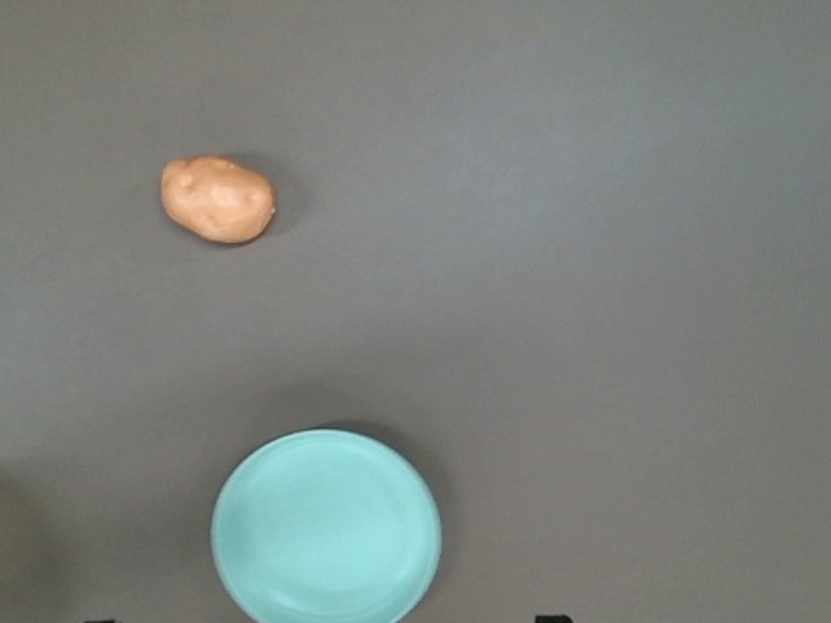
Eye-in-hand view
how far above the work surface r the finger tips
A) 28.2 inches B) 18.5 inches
B
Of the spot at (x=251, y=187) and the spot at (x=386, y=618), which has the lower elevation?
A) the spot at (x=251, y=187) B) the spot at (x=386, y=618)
B
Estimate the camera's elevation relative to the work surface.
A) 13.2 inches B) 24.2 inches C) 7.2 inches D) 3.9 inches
B
